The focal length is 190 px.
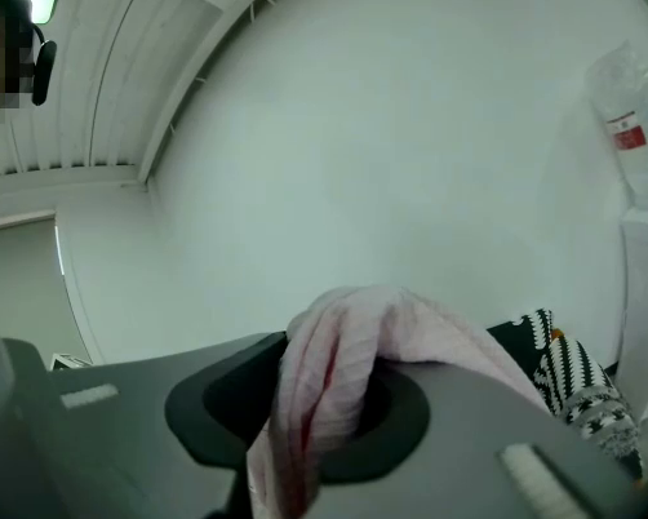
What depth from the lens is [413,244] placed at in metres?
0.804

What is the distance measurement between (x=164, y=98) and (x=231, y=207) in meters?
1.324

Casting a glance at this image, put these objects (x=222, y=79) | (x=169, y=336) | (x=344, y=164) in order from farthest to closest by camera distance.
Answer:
(x=169, y=336) > (x=222, y=79) > (x=344, y=164)

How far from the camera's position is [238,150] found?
107.0 cm

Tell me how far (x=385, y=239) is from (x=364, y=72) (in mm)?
772

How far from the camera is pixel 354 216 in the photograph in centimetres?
89.1

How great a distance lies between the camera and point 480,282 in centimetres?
70.7

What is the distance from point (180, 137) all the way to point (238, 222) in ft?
3.847

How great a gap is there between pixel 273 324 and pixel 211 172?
120.3cm

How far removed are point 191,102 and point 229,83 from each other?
557 millimetres

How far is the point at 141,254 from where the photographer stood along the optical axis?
1.605 meters

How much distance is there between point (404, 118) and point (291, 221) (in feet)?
2.433

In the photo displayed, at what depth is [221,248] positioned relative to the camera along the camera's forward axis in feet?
4.437

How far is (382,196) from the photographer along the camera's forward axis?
2.649 feet

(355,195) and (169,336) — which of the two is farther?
(169,336)

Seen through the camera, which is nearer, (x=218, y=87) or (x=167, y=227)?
(x=218, y=87)

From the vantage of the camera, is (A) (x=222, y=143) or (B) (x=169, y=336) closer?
(A) (x=222, y=143)

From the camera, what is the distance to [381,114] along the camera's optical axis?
2.276ft

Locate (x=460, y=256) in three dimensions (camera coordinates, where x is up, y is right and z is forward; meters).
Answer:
(0.005, 0.558, 0.725)

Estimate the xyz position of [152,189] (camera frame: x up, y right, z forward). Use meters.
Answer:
(0.817, -2.042, 1.742)

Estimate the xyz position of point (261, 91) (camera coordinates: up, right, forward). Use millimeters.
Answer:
(1005, -357, 886)

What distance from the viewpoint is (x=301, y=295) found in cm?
113.2

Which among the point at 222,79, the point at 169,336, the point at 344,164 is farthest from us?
the point at 169,336
